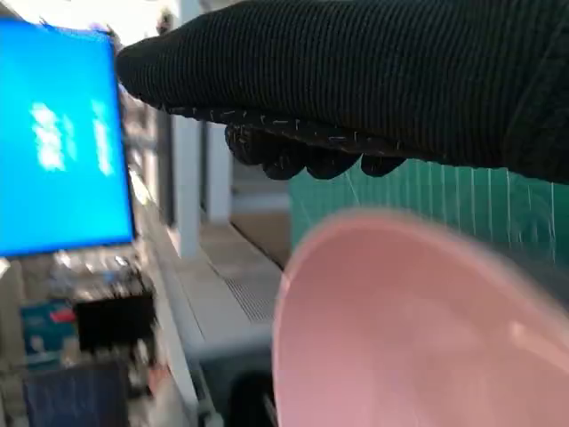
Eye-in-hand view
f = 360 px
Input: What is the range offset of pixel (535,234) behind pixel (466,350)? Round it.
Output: 5 centimeters
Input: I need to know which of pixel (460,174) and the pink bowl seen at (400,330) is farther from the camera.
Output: pixel (460,174)
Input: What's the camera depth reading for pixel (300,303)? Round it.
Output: 18 centimeters
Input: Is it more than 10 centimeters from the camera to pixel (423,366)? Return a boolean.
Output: true
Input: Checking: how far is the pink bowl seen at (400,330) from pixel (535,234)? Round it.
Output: 10 centimeters
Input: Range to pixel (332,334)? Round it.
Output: 18 centimeters
